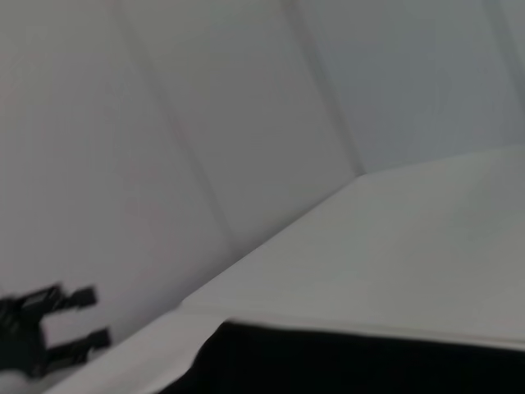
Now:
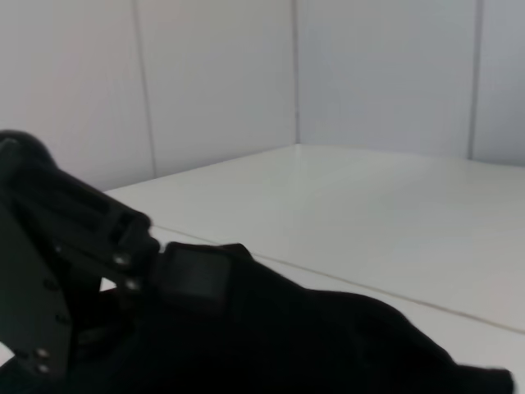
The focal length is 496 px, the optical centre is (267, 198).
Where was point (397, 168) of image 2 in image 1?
[469, 174]
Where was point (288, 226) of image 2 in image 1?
[373, 282]
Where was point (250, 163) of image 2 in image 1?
[322, 214]
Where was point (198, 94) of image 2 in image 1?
[254, 168]
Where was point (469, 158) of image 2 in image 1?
out of view
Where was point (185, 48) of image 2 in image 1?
[229, 132]
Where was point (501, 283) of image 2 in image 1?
out of view
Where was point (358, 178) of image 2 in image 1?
[431, 199]
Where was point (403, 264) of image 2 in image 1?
[499, 299]
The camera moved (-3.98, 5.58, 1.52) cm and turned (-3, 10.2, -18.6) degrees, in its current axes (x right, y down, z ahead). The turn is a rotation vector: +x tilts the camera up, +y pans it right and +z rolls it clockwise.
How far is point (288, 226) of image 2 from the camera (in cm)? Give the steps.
Same point in image 1: (373, 282)
Lens distortion: small
With the camera's turn undone = (373, 282) rotated by (3, -10.2, 18.6) degrees = (257, 269)
Shift in y = 269 - 226 = 43 px
Pixels from centre = 269 - 198 = 71 px
Depth = (focal length * move down - pixels from centre * move ahead) / shift = (496 * 5.58 - 71 * 1.52) / 43 = (2767.68 - 107.92) / 43 = 2659.76 / 43 = 61.9 cm
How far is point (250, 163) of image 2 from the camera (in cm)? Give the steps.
Same point in image 1: (322, 214)
Lens distortion: small
With the camera's turn undone = (322, 214) rotated by (3, -10.2, 18.6) degrees = (231, 191)
Shift in y = 191 - 163 = 28 px
Pixels from centre = 191 - 198 = -7 px
Depth = (focal length * move down - pixels from centre * move ahead) / shift = (496 * 5.58 - (-7) * 1.52) / 28 = (2767.68 - (-10.64)) / 28 = 2778.32 / 28 = 99.2 cm
